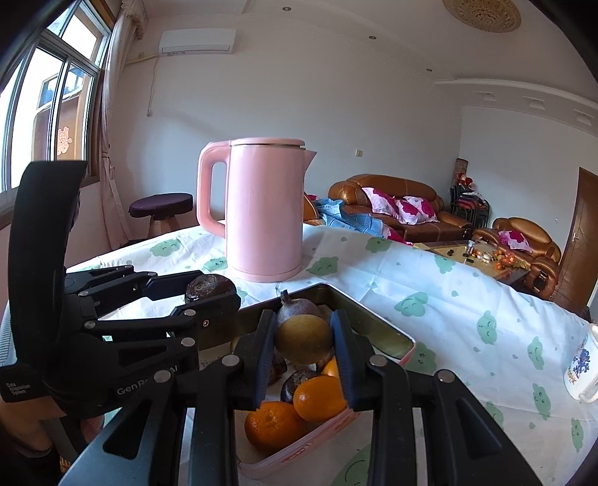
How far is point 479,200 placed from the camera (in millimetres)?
2938

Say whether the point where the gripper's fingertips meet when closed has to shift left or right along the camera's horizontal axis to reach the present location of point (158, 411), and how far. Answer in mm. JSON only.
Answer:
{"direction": "left", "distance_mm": 43}

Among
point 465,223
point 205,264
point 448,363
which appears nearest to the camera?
point 448,363

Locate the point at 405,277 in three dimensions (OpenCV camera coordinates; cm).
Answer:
(18.0, 3.6, 37.1)

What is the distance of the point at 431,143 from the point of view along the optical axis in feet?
10.17

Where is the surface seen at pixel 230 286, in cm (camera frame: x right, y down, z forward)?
(-5.4, 2.2, 16.6)

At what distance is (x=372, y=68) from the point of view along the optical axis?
224.1cm

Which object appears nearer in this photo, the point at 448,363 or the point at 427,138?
the point at 448,363

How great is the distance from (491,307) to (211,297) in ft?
1.36

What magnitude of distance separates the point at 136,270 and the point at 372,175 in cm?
287.7

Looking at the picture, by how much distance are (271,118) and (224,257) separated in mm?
2284

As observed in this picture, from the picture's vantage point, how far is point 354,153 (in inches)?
105.90

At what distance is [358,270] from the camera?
15.89 inches

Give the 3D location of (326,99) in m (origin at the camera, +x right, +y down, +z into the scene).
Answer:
(0.300, -1.891, 2.262)

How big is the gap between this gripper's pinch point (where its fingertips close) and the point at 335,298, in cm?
17.2

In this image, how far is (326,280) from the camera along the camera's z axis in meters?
0.39

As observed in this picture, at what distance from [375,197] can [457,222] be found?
153.6cm

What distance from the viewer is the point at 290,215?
35.5 cm

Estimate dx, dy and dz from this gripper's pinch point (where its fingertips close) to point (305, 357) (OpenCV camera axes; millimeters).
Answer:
(1, 12, -25)

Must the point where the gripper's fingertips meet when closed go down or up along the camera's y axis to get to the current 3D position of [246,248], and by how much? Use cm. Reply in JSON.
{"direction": "up", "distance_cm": 5.2}

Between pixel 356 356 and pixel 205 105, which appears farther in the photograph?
pixel 205 105

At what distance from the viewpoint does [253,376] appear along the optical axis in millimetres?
71

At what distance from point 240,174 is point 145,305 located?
0.24m

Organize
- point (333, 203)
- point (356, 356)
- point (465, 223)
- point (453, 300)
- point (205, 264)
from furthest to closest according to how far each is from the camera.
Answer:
1. point (465, 223)
2. point (333, 203)
3. point (205, 264)
4. point (453, 300)
5. point (356, 356)

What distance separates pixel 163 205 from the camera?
1.59m

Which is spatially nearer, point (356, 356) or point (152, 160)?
point (356, 356)

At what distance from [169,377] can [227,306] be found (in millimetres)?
89
